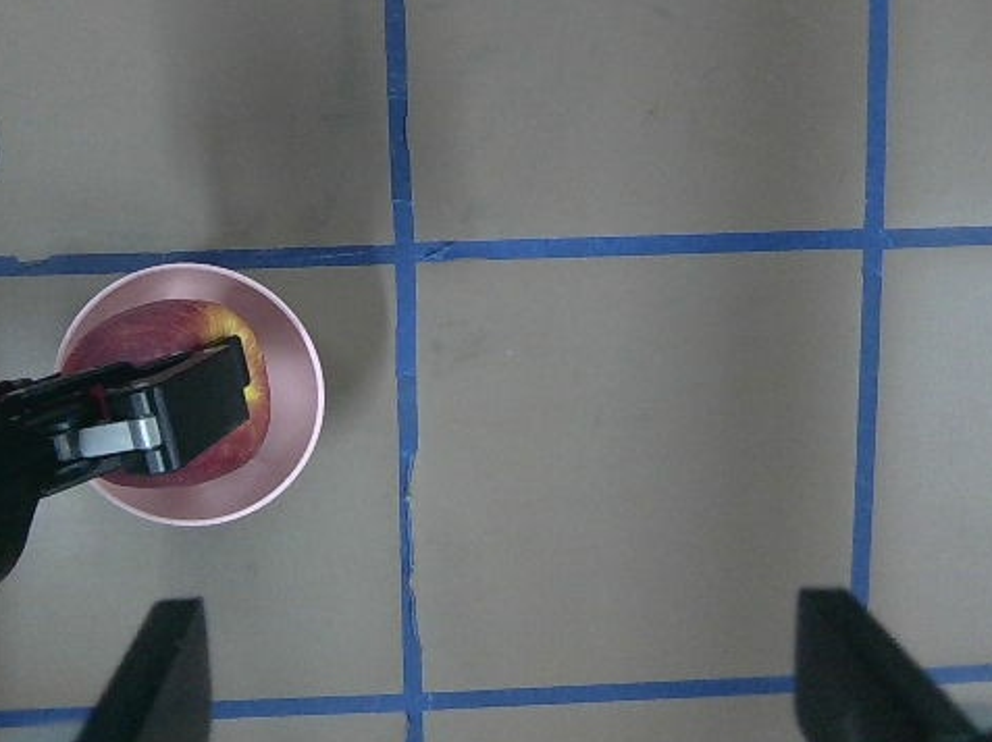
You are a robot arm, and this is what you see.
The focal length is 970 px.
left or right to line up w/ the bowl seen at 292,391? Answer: left
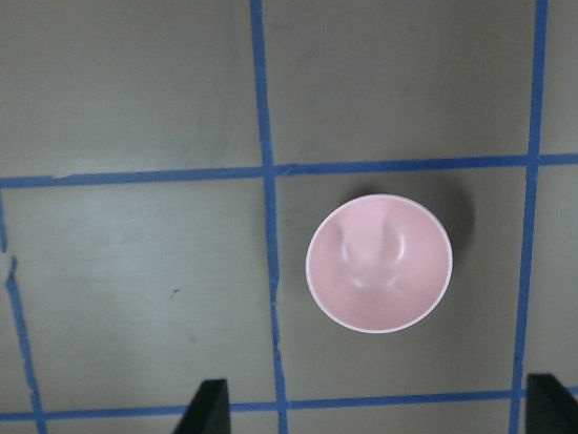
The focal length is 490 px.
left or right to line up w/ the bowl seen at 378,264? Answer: right
